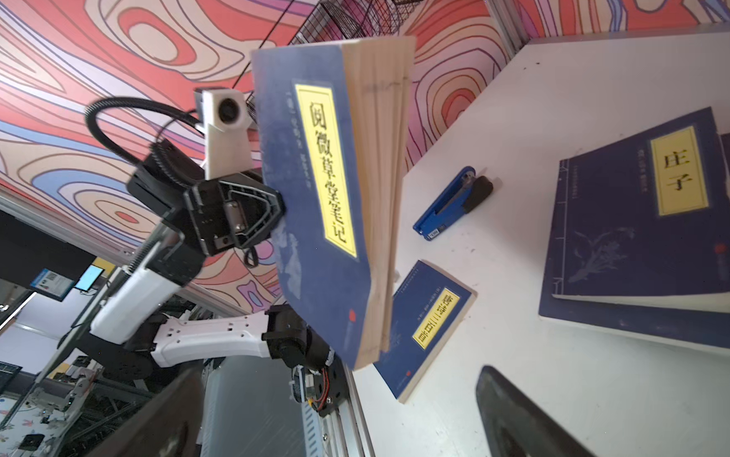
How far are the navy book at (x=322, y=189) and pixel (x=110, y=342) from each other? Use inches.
Approx. 19 inches
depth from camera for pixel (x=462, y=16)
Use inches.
Approx. 27 inches
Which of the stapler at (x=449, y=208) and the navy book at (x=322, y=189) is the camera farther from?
The stapler
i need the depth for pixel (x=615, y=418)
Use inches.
Approx. 11 inches
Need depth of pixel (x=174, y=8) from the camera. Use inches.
Approx. 19 inches
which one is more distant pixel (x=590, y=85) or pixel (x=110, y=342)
Pixel (x=590, y=85)
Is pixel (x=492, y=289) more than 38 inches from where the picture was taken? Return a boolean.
False
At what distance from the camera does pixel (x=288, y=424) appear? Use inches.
Approx. 22 inches
